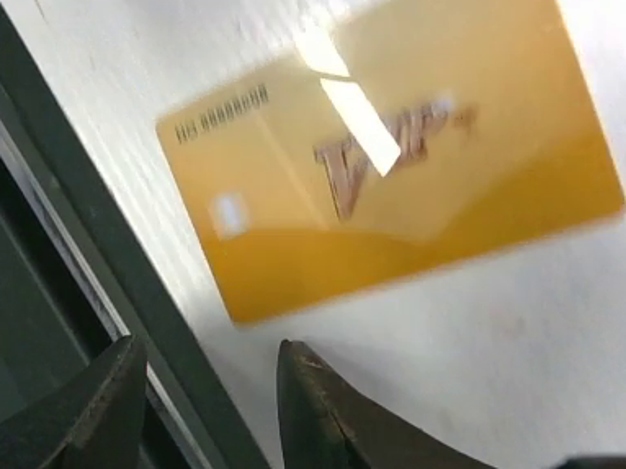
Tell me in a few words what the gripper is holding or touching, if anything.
Nothing.
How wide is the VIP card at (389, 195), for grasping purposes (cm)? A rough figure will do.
5
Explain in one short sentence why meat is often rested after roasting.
Resting lets the juices settle back through the meat so fewer run out when it is cut.
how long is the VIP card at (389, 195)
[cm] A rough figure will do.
9
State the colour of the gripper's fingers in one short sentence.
The gripper's fingers are black.
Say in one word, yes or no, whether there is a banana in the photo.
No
